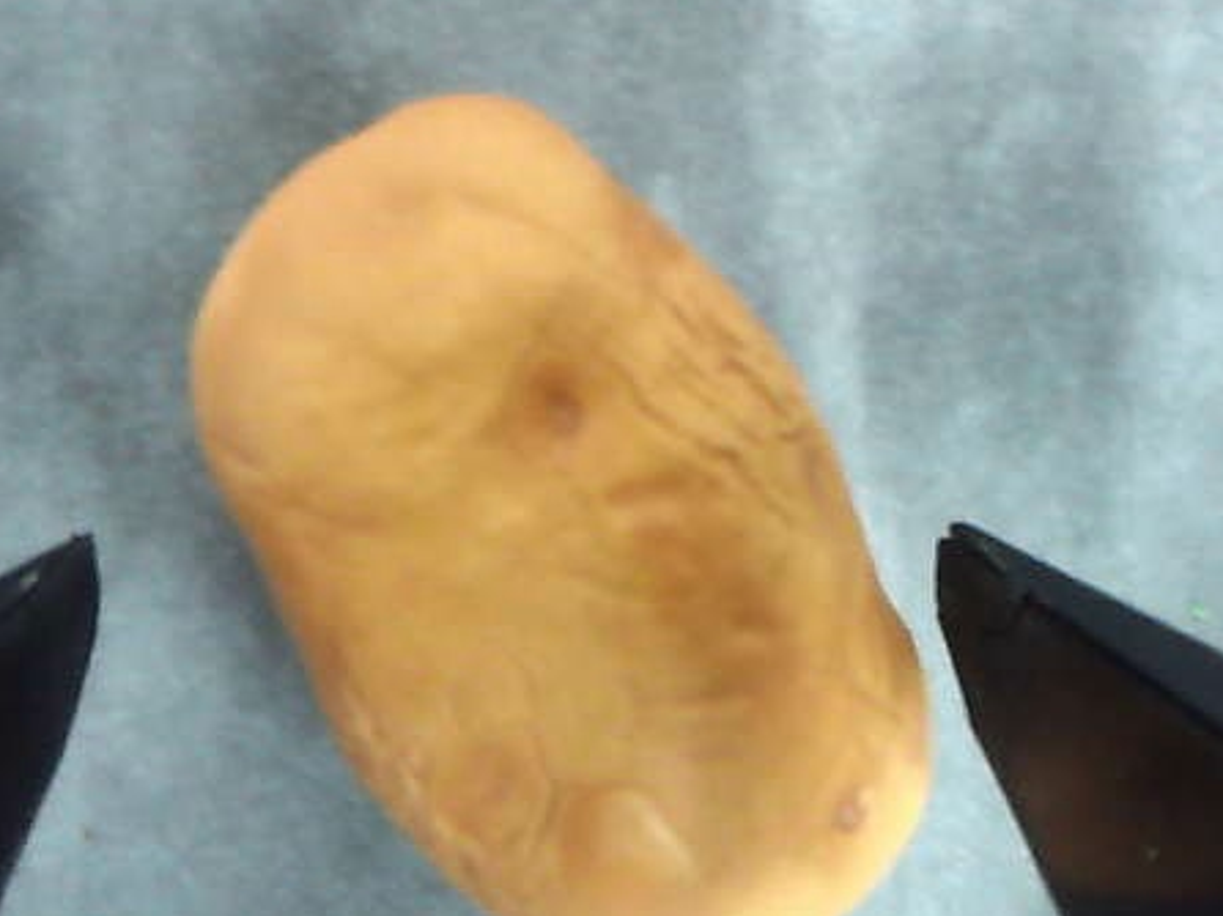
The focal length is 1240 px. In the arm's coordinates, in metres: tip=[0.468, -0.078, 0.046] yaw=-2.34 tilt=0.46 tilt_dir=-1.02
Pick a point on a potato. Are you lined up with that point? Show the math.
Potato: at (558, 538)
Spot straight below the gripper: (521, 571)
Offset right in the picture ~ 0.001 m
Offset up in the picture ~ 0.006 m
Picture right, in the arm's axes = (cos(yaw), sin(yaw)) = (cos(-2.34), sin(-2.34)) = (-0.696, -0.718)
Picture up, in the arm's axes = (-sin(yaw), cos(yaw)) = (0.718, -0.696)
Move = offset right * picture right + offset up * picture up = 0.001 * (-0.696, -0.718) + 0.006 * (0.718, -0.696) = (0.004, -0.005) m
Goal = tip + move = (0.468, -0.078) + (0.004, -0.005) = (0.472, -0.083) m
Distance to move = sqrt(0.004**2 + (-0.005)**2) = 0.006 m
Lined up (within 0.02 m)? 0.006 < 0.02, so yes
